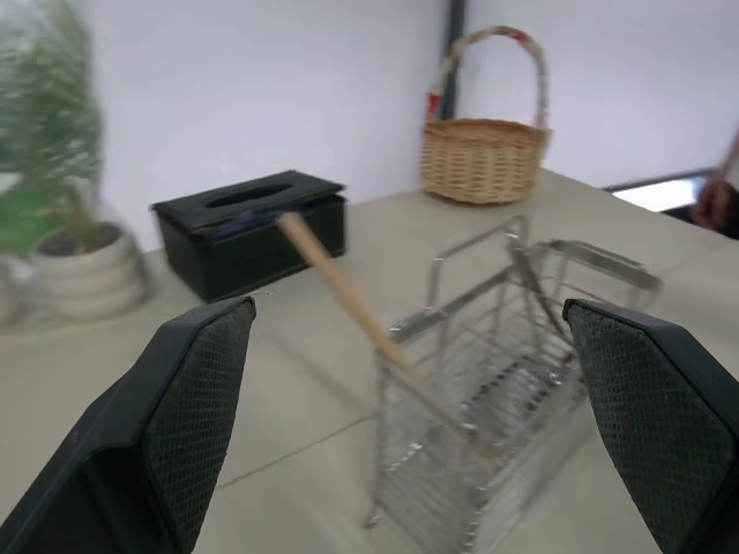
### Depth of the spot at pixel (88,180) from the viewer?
about 17.4 inches

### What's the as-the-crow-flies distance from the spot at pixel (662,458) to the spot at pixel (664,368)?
about 0.6 inches

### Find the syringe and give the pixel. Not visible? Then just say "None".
None

